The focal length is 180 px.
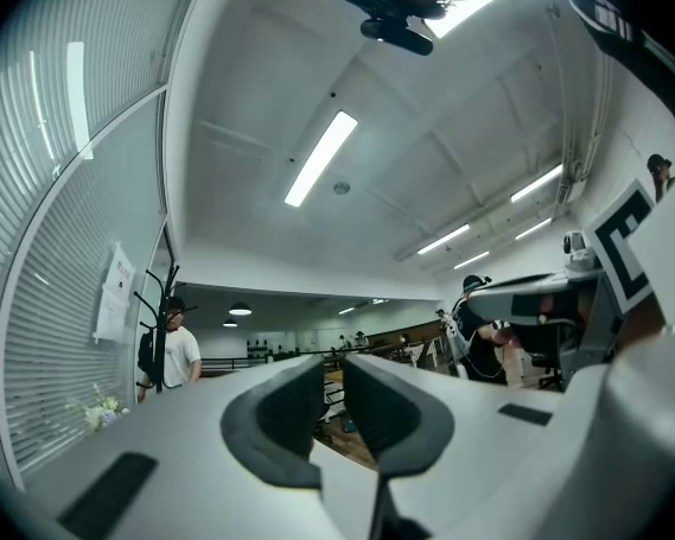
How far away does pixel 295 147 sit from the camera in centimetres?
210.3

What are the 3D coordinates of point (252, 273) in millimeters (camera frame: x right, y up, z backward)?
(-1324, -56, -2588)

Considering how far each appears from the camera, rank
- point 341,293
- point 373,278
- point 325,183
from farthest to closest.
point 373,278, point 341,293, point 325,183

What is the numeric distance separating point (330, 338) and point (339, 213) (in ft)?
13.570

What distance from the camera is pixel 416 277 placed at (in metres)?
5.655

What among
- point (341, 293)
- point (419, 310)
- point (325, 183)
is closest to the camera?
point (325, 183)

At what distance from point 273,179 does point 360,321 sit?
18.266 feet

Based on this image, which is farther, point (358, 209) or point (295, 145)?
point (358, 209)

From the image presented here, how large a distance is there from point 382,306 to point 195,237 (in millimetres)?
5603

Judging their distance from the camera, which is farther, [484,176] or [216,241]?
[484,176]

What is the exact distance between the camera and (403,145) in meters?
2.342

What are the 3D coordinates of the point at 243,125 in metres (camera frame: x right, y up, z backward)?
(-1.139, 1.789, -1.661)

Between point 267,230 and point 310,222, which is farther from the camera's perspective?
point 310,222

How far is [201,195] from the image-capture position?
235.9cm

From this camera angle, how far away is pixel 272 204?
2988 millimetres

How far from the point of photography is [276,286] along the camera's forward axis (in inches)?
108.42

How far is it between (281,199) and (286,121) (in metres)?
1.381

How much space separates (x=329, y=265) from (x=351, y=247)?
37.72 inches

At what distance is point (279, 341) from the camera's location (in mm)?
5972

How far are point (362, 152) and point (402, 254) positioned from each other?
349.3 centimetres

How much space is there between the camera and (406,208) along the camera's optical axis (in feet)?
12.220

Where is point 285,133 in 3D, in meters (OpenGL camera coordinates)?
(-0.658, 1.757, -1.894)

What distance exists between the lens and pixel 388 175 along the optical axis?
286.5cm
